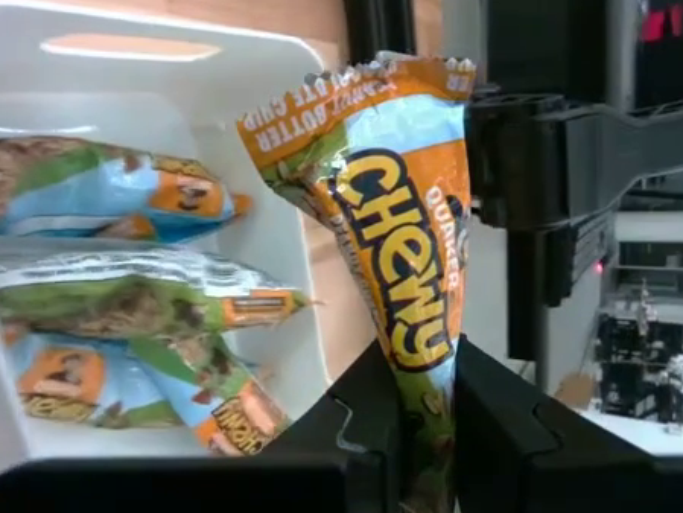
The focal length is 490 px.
whats closer to the camera the spot at pixel (139, 408) or the orange-wrapped Chewy granola bar located at (394, 216)
The orange-wrapped Chewy granola bar located at (394, 216)
distance the orange-wrapped Chewy granola bar located at (394, 216) and the white rectangular tray located at (114, 57)
Use centimeters. A rough figure will do.
13 cm
which of the spot at pixel (231, 270) and the spot at pixel (125, 52) does the camera see from farther away
The spot at pixel (231, 270)
Taking 20 cm as the threshold, is the white rectangular tray located at (114, 57) beyond it from the camera? Answer yes or no.
No
Checking: how far is the spot at pixel (224, 402) from the spot at pixel (125, 52)? Use centimeters. A rough figure will do.
14 cm
i need the depth for the spot at pixel (99, 192)
Use centimeters. A rough figure will do.
18 cm
Which is further into the scene, the spot at pixel (364, 325) or the spot at pixel (559, 140)?
The spot at pixel (364, 325)
